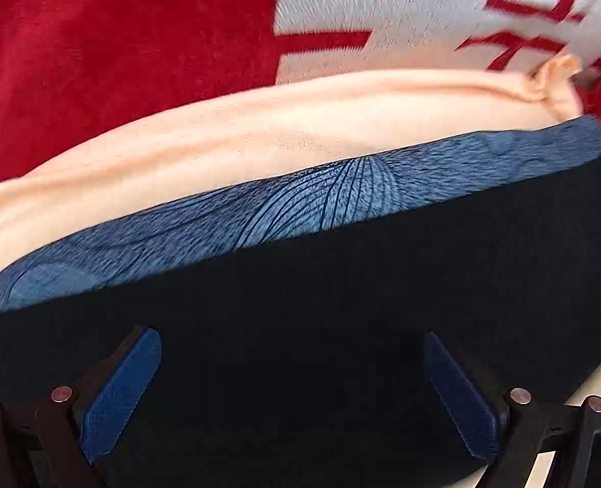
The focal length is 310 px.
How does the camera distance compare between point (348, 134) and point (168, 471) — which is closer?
point (168, 471)

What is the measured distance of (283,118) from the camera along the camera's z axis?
132 mm

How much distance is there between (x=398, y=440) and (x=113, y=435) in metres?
0.10

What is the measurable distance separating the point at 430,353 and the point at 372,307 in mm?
29

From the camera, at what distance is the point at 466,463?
88 mm

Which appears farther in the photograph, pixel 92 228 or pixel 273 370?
pixel 92 228

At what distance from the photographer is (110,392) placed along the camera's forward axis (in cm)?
7.0

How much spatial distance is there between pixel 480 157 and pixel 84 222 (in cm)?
20.1

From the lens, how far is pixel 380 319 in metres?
0.11

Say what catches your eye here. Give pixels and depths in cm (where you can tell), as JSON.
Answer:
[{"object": "cream cloth", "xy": [235, 128], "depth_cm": 13.1}, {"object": "blue patterned band", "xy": [286, 204]}, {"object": "pants", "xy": [311, 297], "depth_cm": 11.8}]

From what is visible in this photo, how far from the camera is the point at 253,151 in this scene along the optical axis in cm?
13.2

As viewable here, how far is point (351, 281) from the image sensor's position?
0.12 meters

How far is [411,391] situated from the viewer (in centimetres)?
10.3

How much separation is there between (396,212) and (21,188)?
19.8 centimetres

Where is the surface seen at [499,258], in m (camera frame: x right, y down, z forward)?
(0.088, 0.007, 0.119)

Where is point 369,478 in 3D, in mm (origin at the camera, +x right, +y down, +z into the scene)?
(26, 86, 89)

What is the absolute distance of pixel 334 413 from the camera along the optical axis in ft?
0.33
